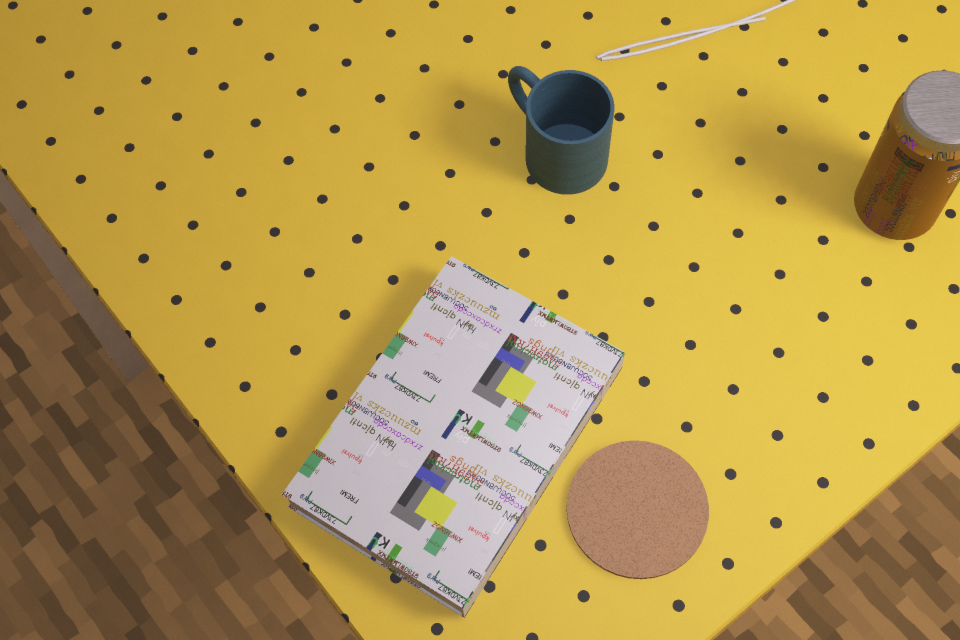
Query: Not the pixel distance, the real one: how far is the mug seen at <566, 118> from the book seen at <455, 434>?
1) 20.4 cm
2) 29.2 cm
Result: 2)
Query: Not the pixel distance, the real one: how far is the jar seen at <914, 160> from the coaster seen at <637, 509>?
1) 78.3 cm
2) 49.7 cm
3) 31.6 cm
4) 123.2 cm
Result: 3)
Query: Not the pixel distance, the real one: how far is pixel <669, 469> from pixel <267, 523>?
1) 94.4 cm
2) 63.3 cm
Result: 1)
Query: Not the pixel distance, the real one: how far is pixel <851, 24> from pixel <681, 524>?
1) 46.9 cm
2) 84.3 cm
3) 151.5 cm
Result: 1)
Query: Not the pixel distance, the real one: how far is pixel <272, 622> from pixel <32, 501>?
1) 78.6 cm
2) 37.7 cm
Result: 2)
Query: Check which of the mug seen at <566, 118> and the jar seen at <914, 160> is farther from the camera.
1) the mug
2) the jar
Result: 1)
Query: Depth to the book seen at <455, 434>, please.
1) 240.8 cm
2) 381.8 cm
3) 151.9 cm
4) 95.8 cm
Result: 4)
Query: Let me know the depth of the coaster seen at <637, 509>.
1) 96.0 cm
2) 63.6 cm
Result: 1)
